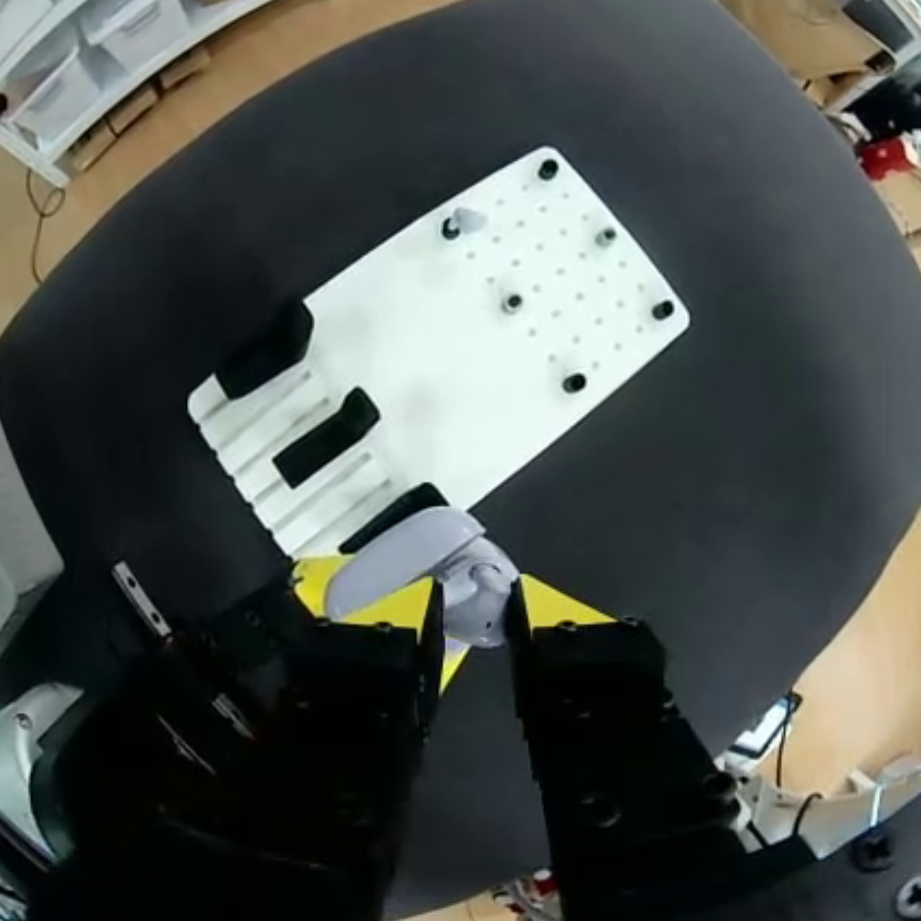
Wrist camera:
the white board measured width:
158 millimetres
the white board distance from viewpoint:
268 millimetres
